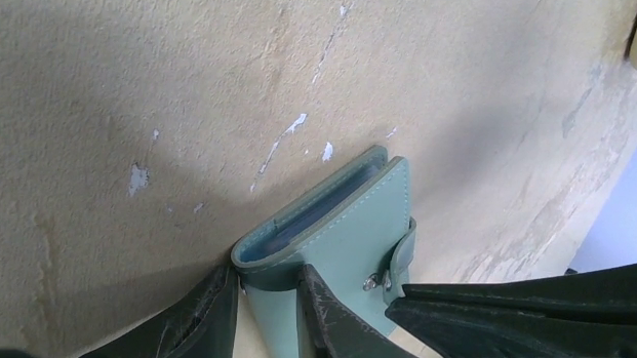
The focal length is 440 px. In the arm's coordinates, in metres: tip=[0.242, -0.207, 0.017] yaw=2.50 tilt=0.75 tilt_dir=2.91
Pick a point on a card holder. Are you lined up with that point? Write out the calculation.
Card holder: pixel (344, 231)
Where the gripper would land if it went straight down: (265, 274)
Gap right in the image ~ 0.029 m
Gap up in the image ~ 0.008 m
Image right, in the arm's axes = (cos(yaw), sin(yaw)) = (cos(2.50), sin(2.50)) = (-0.801, 0.598)
Image up, in the arm's axes = (-sin(yaw), cos(yaw)) = (-0.598, -0.801)
Move = gap right * image right + gap up * image up = 0.029 * (-0.801, 0.598) + 0.008 * (-0.598, -0.801) = (-0.028, 0.011) m
Goal = tip + move = (0.242, -0.207) + (-0.028, 0.011) = (0.214, -0.196) m
Distance to move = sqrt((-0.028)**2 + 0.011**2) = 0.030 m
Lined up (within 0.02 m)? 0.030 >= 0.02, so no
